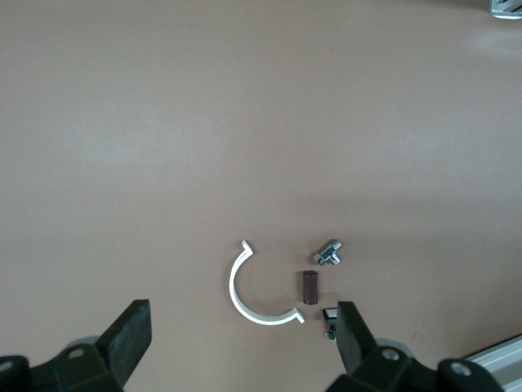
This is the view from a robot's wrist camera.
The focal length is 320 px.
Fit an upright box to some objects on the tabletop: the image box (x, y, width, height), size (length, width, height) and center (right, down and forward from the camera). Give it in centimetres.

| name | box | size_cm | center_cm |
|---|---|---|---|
| white curved plastic piece | [229, 240, 76, 85] | [19.6, 9.3, 1.8] | [-0.8, 19.2, 62.3] |
| dark brown cylinder | [303, 270, 15, 35] | [6.2, 2.8, 2.1] | [9.6, 17.9, 62.5] |
| silver metal connector | [313, 239, 30, 26] | [5.0, 4.7, 1.7] | [13.1, 11.0, 62.2] |

